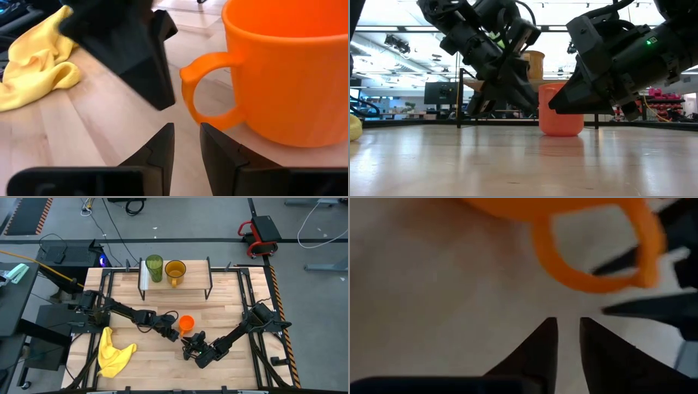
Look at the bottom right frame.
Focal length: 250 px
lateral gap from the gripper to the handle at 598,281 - 1.3 cm to the right.
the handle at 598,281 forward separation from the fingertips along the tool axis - 1.2 cm.
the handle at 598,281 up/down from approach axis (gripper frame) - 1.9 cm up.
